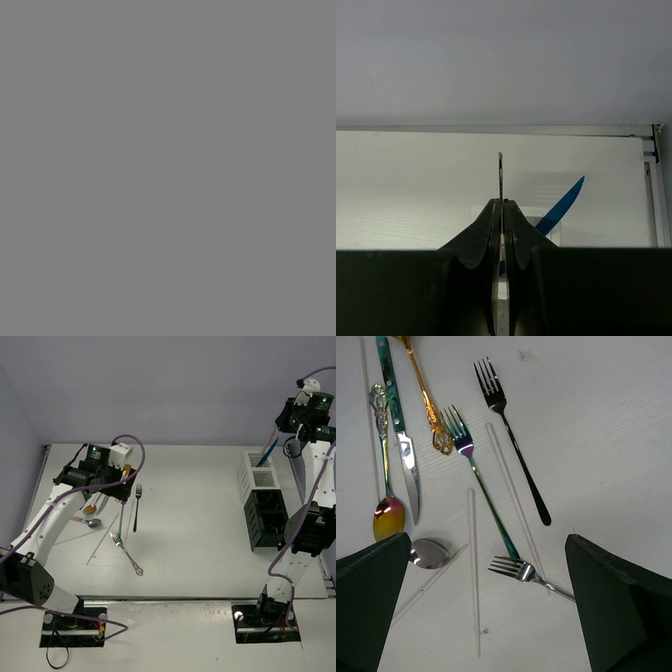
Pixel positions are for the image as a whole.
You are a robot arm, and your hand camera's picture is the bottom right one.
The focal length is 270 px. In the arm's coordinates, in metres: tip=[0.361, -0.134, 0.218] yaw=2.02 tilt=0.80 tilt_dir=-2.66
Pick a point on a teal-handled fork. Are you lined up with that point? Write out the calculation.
Teal-handled fork: pixel (478, 476)
Where the gripper would land if it went straight down: (497, 508)
Gap right in the picture ≈ -0.023 m
Gap up in the picture ≈ 0.041 m
Picture right, in the arm's axes = (cos(yaw), sin(yaw)) = (cos(2.02), sin(2.02)) = (-0.434, 0.901)
Picture up, in the arm's axes = (-sin(yaw), cos(yaw)) = (-0.901, -0.434)
Move = gap right · picture right + gap up · picture up = -0.023 · (-0.434, 0.901) + 0.041 · (-0.901, -0.434) = (-0.027, -0.039) m
Goal = tip + move = (0.361, -0.134) + (-0.027, -0.039) = (0.334, -0.173) m
Length of the move = √((-0.027)² + (-0.039)²) = 0.047 m
Lined up (within 0.02 m)? 0.047 ≥ 0.02, so no
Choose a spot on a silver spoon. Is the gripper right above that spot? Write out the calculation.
Silver spoon: pixel (430, 553)
Where the gripper would land if it went straight down: (497, 508)
Gap right in the picture ≈ -0.084 m
Gap up in the picture ≈ -0.056 m
Picture right, in the arm's axes = (cos(yaw), sin(yaw)) = (cos(2.02), sin(2.02)) = (-0.434, 0.901)
Picture up, in the arm's axes = (-sin(yaw), cos(yaw)) = (-0.901, -0.434)
Move = gap right · picture right + gap up · picture up = -0.084 · (-0.434, 0.901) + (-0.056) · (-0.901, -0.434) = (0.087, -0.051) m
Goal = tip + move = (0.361, -0.134) + (0.087, -0.051) = (0.448, -0.185) m
Length of the move = √(0.087² + (-0.051)²) = 0.101 m
Lined up (within 0.02 m)? 0.101 ≥ 0.02, so no
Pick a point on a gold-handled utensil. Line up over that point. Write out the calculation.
Gold-handled utensil: pixel (427, 402)
Where the gripper would land if it went straight down: (497, 508)
Gap right in the picture ≈ -0.085 m
Gap up in the picture ≈ 0.128 m
Picture right, in the arm's axes = (cos(yaw), sin(yaw)) = (cos(2.02), sin(2.02)) = (-0.434, 0.901)
Picture up, in the arm's axes = (-sin(yaw), cos(yaw)) = (-0.901, -0.434)
Move = gap right · picture right + gap up · picture up = -0.085 · (-0.434, 0.901) + 0.128 · (-0.901, -0.434) = (-0.078, -0.132) m
Goal = tip + move = (0.361, -0.134) + (-0.078, -0.132) = (0.283, -0.266) m
Length of the move = √((-0.078)² + (-0.132)²) = 0.153 m
Lined up to begin with (within 0.02 m)? 0.153 ≥ 0.02, so no
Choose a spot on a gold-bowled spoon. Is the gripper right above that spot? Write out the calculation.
Gold-bowled spoon: pixel (387, 516)
Where the gripper would land if it went straight down: (497, 508)
Gap right in the picture ≈ -0.134 m
Gap up in the picture ≈ -0.010 m
Picture right, in the arm's axes = (cos(yaw), sin(yaw)) = (cos(2.02), sin(2.02)) = (-0.434, 0.901)
Picture up, in the arm's axes = (-sin(yaw), cos(yaw)) = (-0.901, -0.434)
Move = gap right · picture right + gap up · picture up = -0.134 · (-0.434, 0.901) + (-0.010) · (-0.901, -0.434) = (0.067, -0.116) m
Goal = tip + move = (0.361, -0.134) + (0.067, -0.116) = (0.428, -0.250) m
Length of the move = √(0.067² + (-0.116)²) = 0.134 m
Lined up (within 0.02 m)? 0.134 ≥ 0.02, so no
